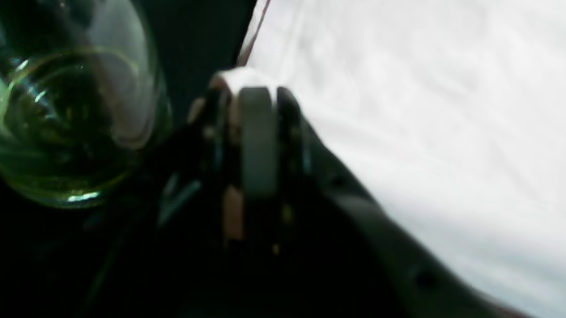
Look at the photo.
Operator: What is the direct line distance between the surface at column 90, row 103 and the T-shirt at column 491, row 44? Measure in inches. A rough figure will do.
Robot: 10 inches
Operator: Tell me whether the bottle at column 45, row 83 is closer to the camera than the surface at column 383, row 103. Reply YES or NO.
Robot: YES
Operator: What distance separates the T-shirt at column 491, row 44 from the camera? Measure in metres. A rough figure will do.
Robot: 0.30 metres
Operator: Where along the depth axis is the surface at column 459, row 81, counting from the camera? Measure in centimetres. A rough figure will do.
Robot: 28 centimetres
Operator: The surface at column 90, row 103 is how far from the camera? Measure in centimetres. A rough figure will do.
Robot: 21 centimetres
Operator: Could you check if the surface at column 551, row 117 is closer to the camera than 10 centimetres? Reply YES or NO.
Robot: NO
